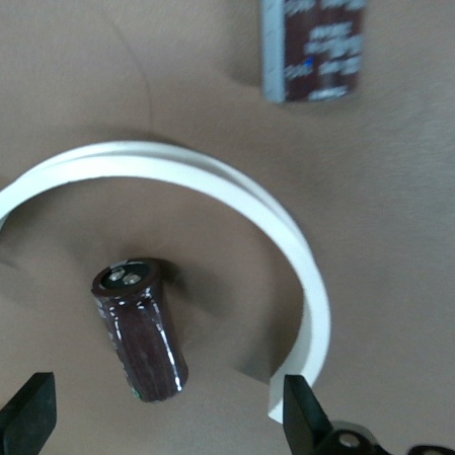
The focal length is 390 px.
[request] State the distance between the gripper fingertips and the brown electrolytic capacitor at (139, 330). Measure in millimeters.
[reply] around 30 mm
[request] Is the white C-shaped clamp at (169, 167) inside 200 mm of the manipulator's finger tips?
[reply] yes
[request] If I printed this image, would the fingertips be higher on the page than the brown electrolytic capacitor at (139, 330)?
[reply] no
